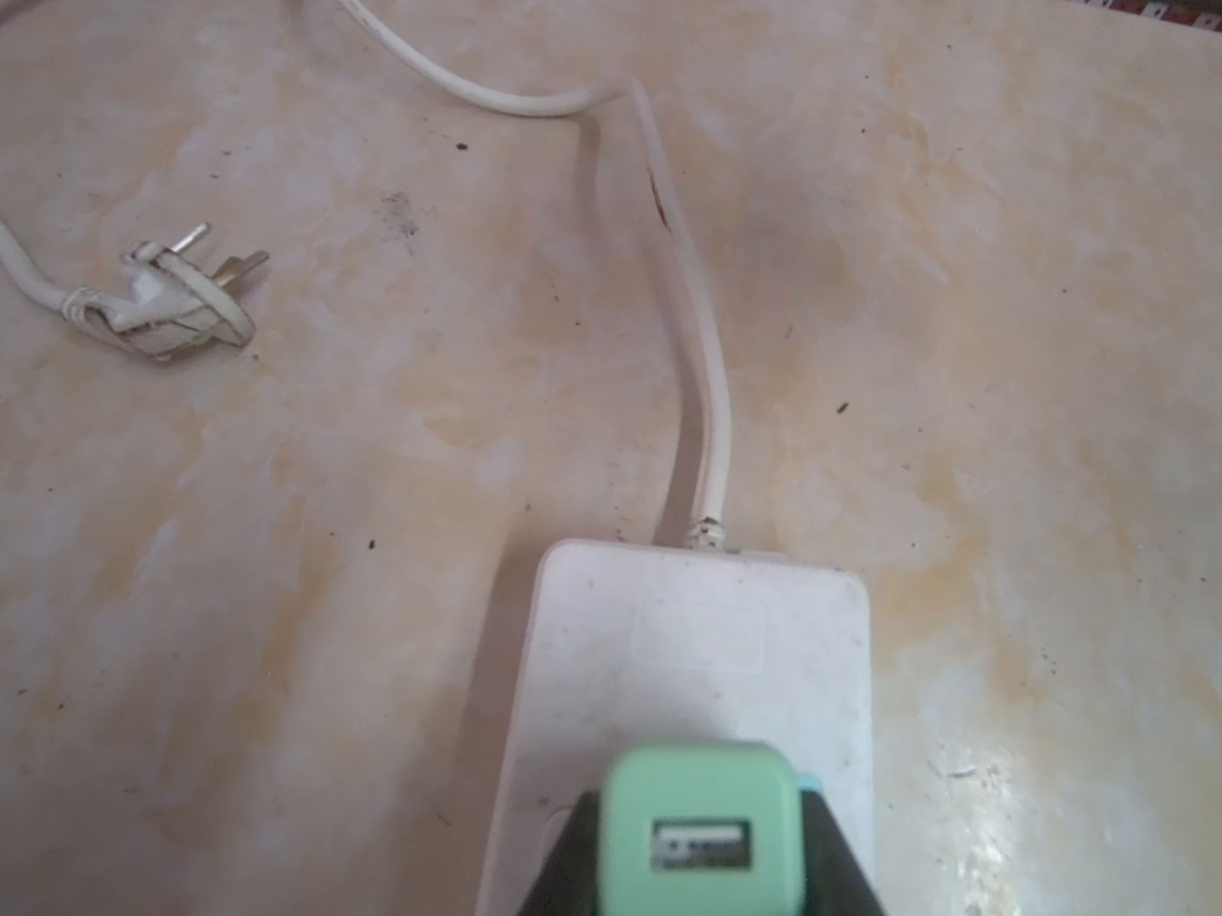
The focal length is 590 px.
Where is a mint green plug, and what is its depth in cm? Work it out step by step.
Pixel: (702, 810)
Endpoints: (597, 882), (804, 882)
Apparent size = 804 - 597 = 207 px
Real size ≈ 2.5 cm
Distance = focal length * real size / apparent size = 590 * 2.5 / 207 = 7.1 cm
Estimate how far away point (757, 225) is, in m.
0.218
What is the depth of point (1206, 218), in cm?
23.4
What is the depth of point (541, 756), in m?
0.118
